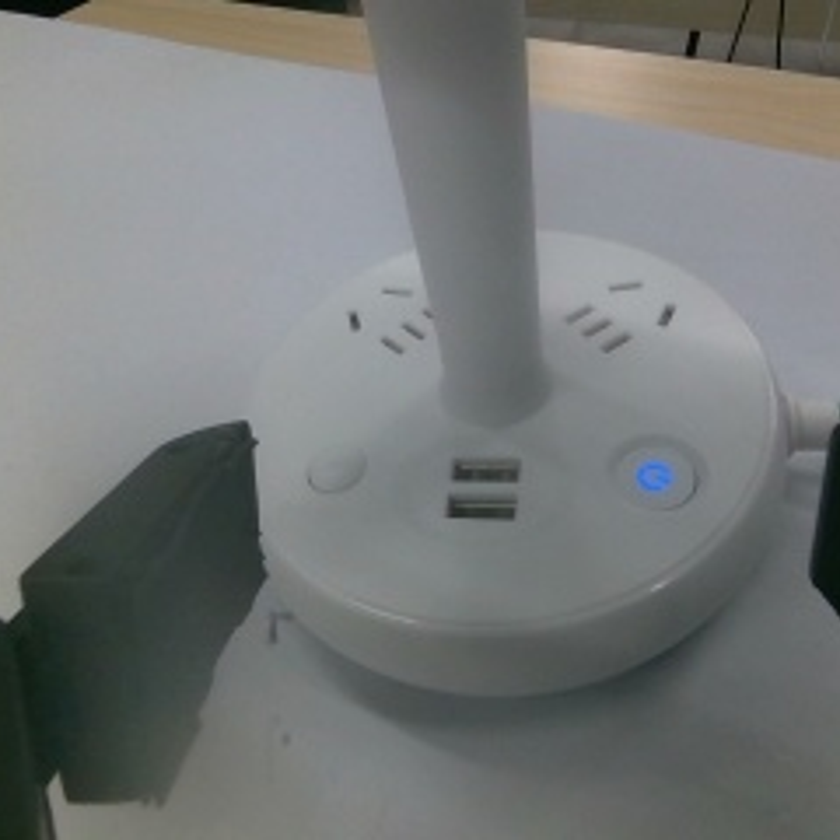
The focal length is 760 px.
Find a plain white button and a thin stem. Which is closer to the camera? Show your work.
Plain white button: at (334, 470), depth ≈ 15.1 cm
Thin stem: at (460, 211), depth ≈ 12.0 cm
Compare the depths: 12.0 < 15.1
Answer: thin stem
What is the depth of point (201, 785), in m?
0.142
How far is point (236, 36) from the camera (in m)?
0.444
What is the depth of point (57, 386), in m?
0.225
